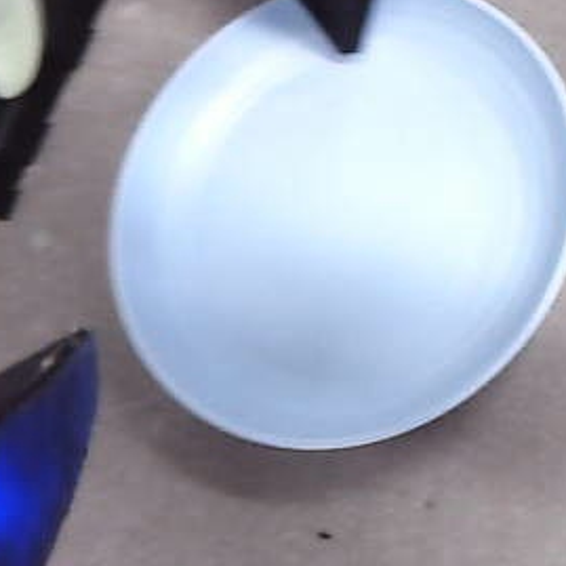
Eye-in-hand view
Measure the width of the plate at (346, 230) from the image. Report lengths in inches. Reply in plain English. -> Probably around 7.9 in.
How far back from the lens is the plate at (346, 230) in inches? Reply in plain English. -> The camera is 15.8 in from the plate at (346, 230).
